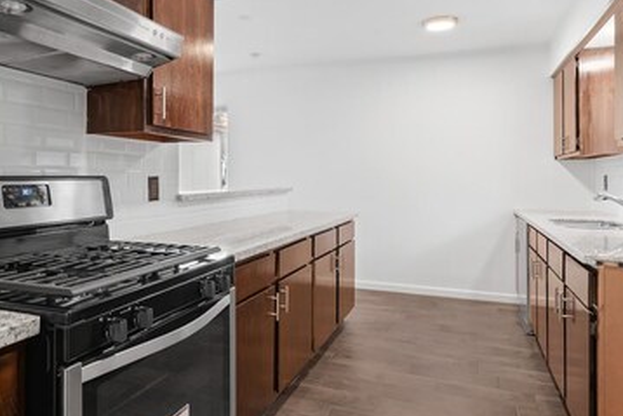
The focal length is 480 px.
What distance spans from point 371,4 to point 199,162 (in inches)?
122

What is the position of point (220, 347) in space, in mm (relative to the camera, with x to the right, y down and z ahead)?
(-316, 468, 1628)

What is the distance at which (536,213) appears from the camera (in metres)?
4.34

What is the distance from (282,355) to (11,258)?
1344 millimetres

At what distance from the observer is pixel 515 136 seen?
474 centimetres

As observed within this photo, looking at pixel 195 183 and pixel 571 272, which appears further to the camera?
pixel 195 183

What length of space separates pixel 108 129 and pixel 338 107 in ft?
11.9

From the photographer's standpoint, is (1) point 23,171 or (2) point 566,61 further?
(2) point 566,61

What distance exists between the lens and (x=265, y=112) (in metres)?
5.58

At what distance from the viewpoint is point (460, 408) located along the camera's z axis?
8.56 ft

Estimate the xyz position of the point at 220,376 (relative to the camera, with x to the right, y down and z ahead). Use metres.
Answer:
(-0.32, 0.57, 1.64)

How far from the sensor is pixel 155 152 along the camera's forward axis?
234 cm

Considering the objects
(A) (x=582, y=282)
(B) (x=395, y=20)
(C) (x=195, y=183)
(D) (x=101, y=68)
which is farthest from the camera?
(C) (x=195, y=183)

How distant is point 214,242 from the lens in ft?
6.83

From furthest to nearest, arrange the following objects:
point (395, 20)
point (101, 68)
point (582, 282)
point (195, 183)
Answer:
point (195, 183)
point (395, 20)
point (582, 282)
point (101, 68)

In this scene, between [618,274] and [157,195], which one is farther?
[157,195]

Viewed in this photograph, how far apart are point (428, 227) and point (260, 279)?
10.7 feet

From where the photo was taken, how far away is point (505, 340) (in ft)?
12.1

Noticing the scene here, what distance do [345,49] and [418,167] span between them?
1.42m

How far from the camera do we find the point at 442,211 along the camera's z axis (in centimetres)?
498

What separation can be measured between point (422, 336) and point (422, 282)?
4.49 ft

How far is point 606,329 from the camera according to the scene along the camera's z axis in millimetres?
1910

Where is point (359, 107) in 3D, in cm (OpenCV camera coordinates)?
(50, -110, 520)
